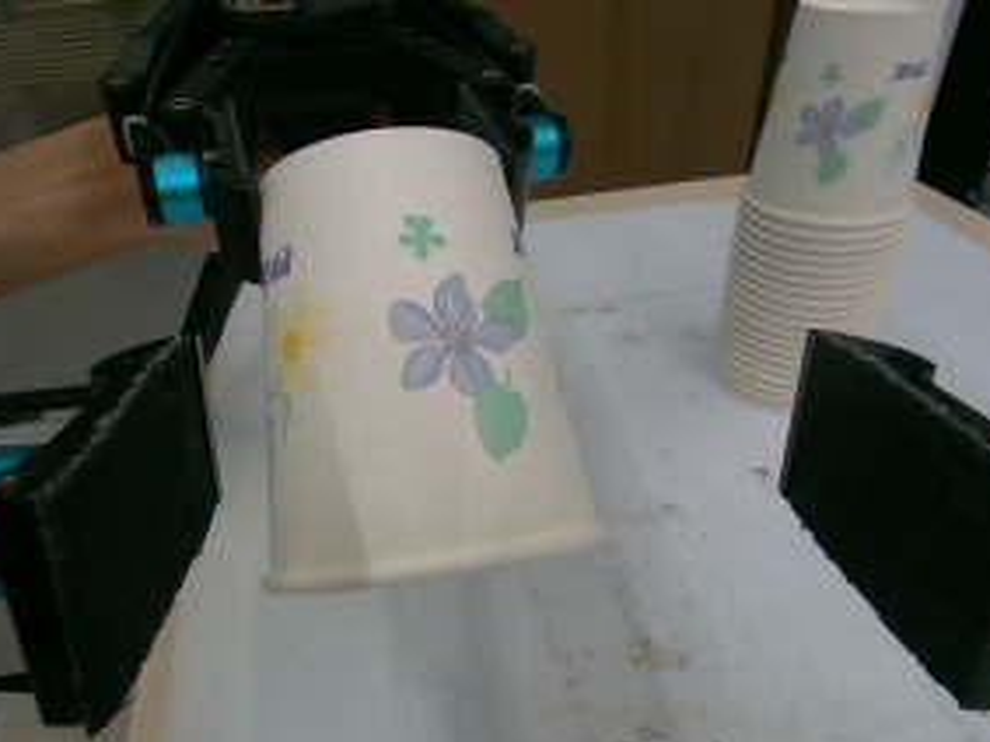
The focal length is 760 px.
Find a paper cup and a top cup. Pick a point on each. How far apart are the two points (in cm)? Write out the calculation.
Paper cup: at (428, 470), depth ≈ 13.1 cm
Top cup: at (834, 166), depth ≈ 32.2 cm
Gap in the image plane ≈ 20.7 cm
Depth gap = 32.2 - 13.1 = 19.1 cm
Straight-line distance = √(gap in the image plane² + depth gap²) = √(20.7² + 19.1²) = 28.2 cm
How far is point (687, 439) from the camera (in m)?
0.36
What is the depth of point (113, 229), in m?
0.34
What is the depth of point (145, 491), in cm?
8.6
